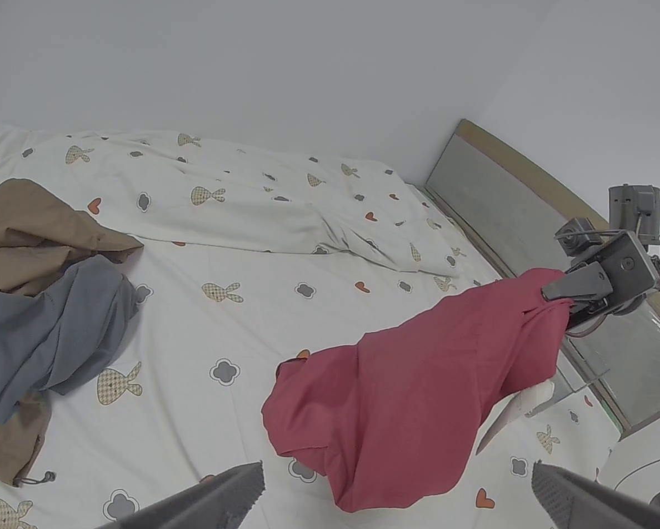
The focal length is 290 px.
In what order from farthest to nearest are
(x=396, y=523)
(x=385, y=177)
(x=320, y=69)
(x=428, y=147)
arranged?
(x=428, y=147) → (x=385, y=177) → (x=320, y=69) → (x=396, y=523)

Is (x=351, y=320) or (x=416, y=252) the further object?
(x=416, y=252)

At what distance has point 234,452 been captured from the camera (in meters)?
0.346

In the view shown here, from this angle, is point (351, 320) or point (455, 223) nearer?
point (351, 320)

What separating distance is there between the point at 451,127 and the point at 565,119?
1.777 feet

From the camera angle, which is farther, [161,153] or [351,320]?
[161,153]

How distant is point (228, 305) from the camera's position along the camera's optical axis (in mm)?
552

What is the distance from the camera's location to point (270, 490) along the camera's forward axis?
314 mm

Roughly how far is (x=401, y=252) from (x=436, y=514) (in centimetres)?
64.0

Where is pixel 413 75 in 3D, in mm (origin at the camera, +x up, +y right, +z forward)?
(802, 304, 1097)

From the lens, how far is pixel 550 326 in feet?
0.473

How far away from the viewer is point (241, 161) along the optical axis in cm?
94.1

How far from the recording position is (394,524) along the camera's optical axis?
0.979 ft

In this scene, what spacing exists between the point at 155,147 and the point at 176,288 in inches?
21.91

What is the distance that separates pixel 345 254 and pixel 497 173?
0.831 m

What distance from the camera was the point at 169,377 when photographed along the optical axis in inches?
16.03

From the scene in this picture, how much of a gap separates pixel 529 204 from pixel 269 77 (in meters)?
1.061

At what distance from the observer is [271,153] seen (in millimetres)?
1022

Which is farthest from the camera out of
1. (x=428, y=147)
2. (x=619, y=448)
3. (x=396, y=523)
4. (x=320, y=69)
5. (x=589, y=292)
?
(x=428, y=147)

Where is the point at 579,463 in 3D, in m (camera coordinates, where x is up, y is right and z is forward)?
(-0.467, 0.598, 0.418)

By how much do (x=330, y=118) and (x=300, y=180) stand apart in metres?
0.363

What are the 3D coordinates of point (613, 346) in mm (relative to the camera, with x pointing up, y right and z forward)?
(-229, 928, 635)

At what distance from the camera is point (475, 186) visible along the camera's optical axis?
4.014 feet
